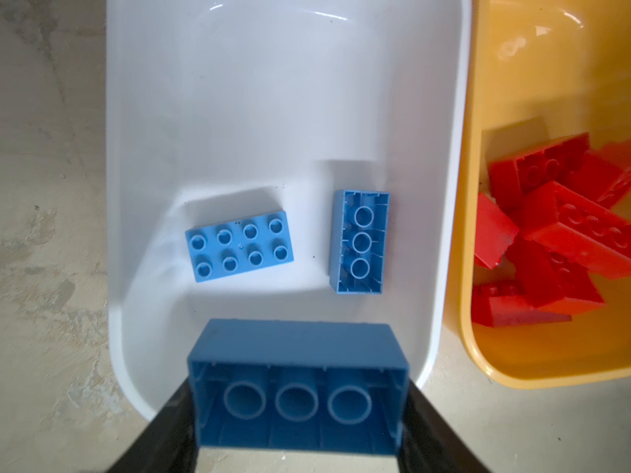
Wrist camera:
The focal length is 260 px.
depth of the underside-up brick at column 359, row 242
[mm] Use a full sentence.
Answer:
Looking through the camera, the underside-up brick at column 359, row 242 is about 180 mm away.
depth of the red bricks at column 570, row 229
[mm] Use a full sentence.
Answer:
Looking through the camera, the red bricks at column 570, row 229 is about 163 mm away.
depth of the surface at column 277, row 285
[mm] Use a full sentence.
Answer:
Looking through the camera, the surface at column 277, row 285 is about 193 mm away.
